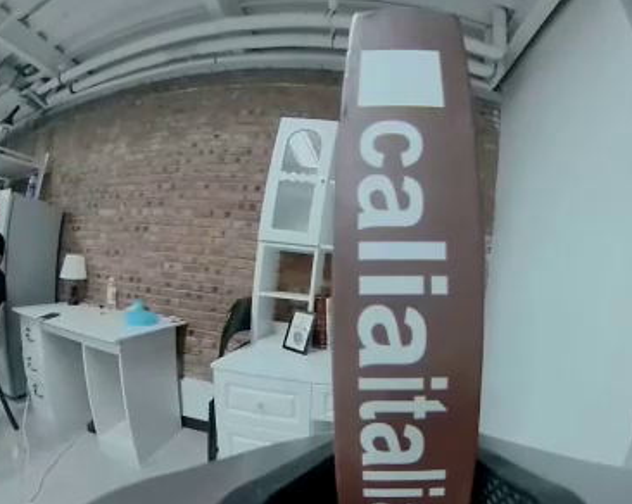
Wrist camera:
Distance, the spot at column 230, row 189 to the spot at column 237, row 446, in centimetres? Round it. 147 centimetres
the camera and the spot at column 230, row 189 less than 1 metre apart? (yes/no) no
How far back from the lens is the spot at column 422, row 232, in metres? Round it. 0.07 metres
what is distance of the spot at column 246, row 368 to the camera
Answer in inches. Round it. 38 inches
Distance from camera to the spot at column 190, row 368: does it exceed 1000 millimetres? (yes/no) yes
